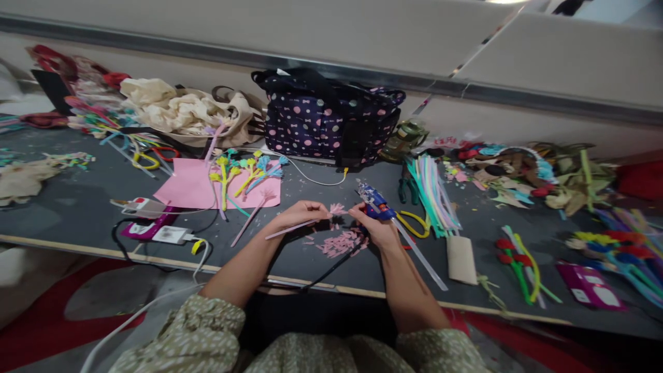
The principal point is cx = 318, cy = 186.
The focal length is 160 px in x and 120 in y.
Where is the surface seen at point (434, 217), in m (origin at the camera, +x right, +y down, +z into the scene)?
(0.301, 0.107, 0.424)

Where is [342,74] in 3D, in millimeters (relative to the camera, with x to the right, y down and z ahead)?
(64, -387, 426)

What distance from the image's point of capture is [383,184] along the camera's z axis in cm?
51.4

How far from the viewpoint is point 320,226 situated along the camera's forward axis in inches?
15.93

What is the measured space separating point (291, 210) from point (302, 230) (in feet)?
0.30

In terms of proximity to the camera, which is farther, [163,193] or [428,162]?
[428,162]

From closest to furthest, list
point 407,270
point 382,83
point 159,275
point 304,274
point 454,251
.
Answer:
point 407,270 < point 304,274 < point 454,251 < point 382,83 < point 159,275

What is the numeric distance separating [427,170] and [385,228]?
348 mm

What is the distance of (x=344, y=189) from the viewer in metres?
0.48

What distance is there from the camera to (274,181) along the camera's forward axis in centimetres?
47.5

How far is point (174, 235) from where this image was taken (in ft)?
1.14

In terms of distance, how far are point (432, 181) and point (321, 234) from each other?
0.39m

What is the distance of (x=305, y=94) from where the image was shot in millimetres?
369

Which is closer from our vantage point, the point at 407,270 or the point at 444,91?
the point at 407,270

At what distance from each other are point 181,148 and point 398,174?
71.4 centimetres

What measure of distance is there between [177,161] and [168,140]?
0.14m

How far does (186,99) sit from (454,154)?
925 mm

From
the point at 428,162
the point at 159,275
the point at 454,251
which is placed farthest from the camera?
the point at 159,275

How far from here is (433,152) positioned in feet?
1.85

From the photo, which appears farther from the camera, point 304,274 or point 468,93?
point 468,93

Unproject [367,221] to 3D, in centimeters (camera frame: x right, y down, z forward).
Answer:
(9.2, 8.8, 30.9)

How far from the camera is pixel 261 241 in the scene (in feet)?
1.02

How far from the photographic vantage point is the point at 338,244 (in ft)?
1.23
